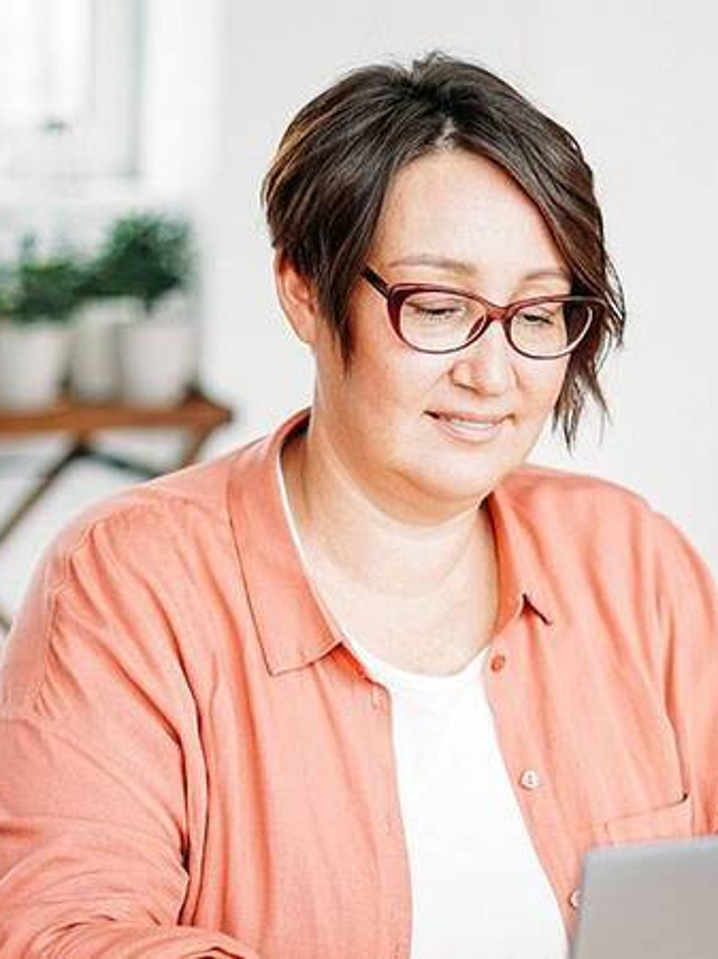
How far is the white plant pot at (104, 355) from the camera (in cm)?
423.0
